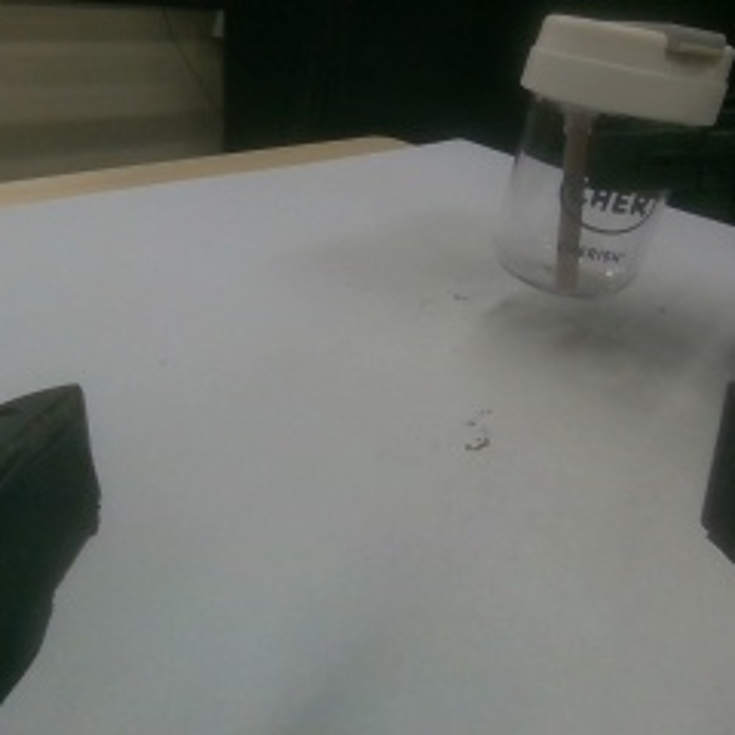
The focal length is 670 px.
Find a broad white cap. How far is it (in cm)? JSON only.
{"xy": [641, 68], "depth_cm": 25.5}
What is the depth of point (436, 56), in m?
1.102
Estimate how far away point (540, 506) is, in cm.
23.3
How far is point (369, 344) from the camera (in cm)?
31.2
